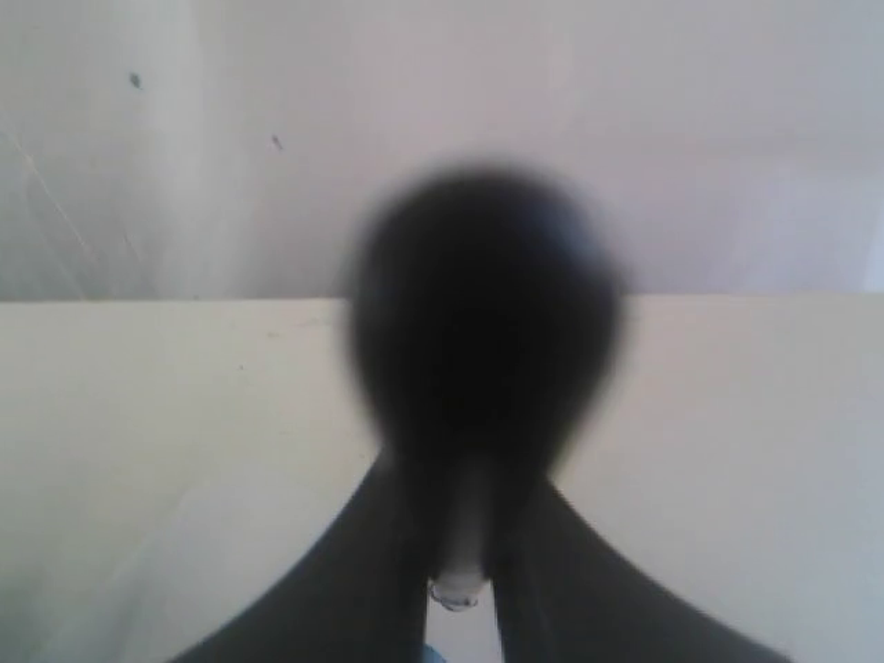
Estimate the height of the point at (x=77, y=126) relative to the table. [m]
It's 0.110 m up.
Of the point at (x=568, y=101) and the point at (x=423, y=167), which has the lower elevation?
The point at (x=423, y=167) is lower.
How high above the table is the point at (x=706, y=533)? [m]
Its height is 0.000 m.
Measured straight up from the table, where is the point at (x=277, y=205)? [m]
Its height is 0.033 m.
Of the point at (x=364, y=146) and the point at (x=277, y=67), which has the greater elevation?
The point at (x=277, y=67) is higher.
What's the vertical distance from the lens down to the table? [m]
The camera is at 0.355 m.
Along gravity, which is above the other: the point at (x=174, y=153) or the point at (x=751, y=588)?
The point at (x=174, y=153) is higher.
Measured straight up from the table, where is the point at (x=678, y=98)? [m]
Its height is 0.118 m.
